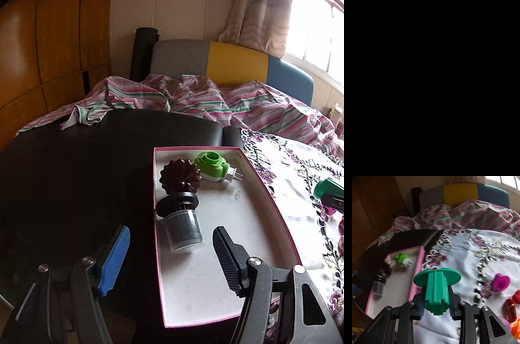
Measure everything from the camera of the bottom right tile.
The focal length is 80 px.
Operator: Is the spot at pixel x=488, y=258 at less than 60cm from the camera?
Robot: yes
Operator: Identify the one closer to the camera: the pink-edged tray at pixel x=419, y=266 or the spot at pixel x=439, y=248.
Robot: I'd say the pink-edged tray at pixel x=419, y=266.
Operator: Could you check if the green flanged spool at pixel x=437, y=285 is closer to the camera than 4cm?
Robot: no
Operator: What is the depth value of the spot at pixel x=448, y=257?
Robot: Its depth is about 28.0cm.
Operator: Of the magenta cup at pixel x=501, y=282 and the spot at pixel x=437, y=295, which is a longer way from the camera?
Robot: The magenta cup at pixel x=501, y=282 is the farther one.
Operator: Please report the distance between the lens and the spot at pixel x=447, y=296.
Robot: Roughly 8.3cm.
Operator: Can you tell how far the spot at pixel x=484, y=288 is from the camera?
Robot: 17.9cm.
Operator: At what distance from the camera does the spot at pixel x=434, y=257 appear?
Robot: Estimated at 29.4cm.
